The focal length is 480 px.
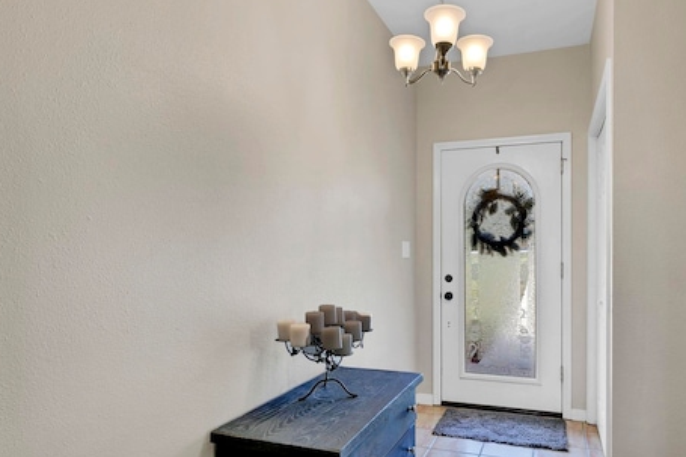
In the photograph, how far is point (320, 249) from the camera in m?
2.29

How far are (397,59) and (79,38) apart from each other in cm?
144

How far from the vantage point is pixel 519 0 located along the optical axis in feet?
9.24

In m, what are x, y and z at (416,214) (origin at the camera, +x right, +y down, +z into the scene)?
(0.60, -0.10, 3.77)

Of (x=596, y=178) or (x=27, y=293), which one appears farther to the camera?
(x=596, y=178)

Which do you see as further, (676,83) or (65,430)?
(676,83)

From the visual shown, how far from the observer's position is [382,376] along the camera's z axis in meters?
2.10

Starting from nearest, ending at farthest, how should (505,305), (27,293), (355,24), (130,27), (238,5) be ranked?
(27,293) → (130,27) → (238,5) → (355,24) → (505,305)

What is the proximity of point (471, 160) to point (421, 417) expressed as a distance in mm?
1968

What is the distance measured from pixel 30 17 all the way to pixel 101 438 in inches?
38.0

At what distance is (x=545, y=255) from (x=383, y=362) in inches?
57.2

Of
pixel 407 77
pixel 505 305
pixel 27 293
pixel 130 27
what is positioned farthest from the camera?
pixel 505 305

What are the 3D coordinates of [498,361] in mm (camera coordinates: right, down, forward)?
(1190, 1014, 3483)

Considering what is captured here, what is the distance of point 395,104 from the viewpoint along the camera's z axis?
3369mm

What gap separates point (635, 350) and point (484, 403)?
6.05ft

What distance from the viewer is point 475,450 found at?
2757 mm

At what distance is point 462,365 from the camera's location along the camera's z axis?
141 inches

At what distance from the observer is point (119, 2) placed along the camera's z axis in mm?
1313

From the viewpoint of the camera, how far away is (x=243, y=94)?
1.78 metres

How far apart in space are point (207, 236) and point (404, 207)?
2.15 metres

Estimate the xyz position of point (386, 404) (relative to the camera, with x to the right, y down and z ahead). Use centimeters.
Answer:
(17, 65, 172)

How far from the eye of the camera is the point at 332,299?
7.82ft

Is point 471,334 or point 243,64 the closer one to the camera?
point 243,64
